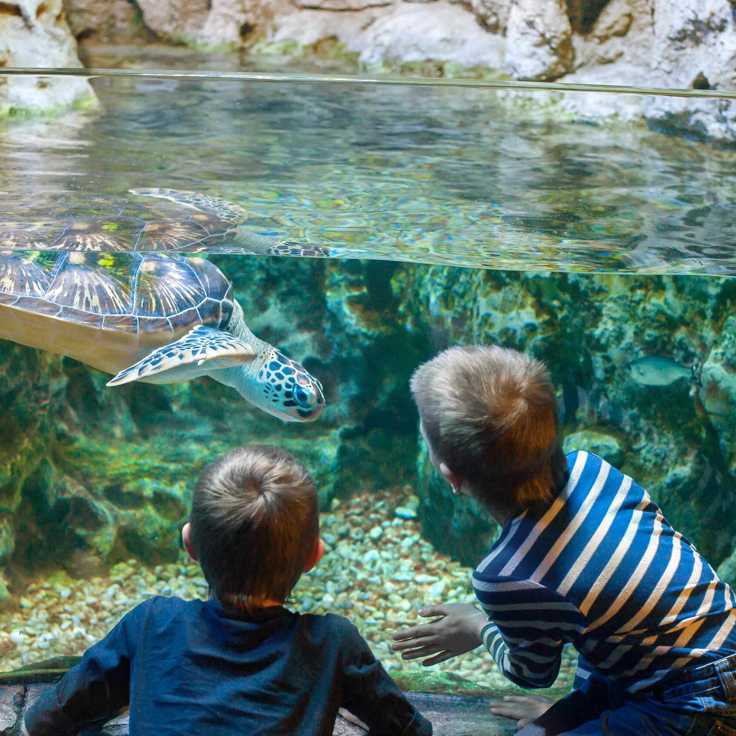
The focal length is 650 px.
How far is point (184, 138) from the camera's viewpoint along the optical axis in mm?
3483

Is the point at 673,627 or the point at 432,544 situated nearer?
the point at 673,627

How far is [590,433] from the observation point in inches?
101

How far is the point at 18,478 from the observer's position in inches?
98.5

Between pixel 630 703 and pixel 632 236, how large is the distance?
1.63 m

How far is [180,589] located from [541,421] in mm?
1718

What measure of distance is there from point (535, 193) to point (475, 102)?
273 cm

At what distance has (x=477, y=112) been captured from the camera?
4.53 m

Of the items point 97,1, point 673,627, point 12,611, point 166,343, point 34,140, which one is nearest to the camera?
point 673,627

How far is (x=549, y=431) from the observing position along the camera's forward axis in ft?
4.49

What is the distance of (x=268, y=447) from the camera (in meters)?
1.33

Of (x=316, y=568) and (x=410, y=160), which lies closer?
(x=316, y=568)

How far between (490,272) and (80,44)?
8.73 meters

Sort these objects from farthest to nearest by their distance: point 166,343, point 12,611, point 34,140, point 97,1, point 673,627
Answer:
point 97,1, point 34,140, point 166,343, point 12,611, point 673,627

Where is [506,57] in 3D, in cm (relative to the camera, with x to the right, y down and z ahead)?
(160, -360, 749)

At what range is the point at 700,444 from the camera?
2.53m

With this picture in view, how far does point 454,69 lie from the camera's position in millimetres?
7655

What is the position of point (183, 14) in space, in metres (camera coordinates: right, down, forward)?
(-2.63, -5.04, 9.24)

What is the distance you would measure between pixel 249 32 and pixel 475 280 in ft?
26.6

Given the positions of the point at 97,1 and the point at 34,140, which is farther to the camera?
the point at 97,1

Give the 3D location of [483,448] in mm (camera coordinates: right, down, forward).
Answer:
(239, 167, 1340)

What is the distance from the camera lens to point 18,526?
2.50 metres

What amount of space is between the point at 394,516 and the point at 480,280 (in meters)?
1.09
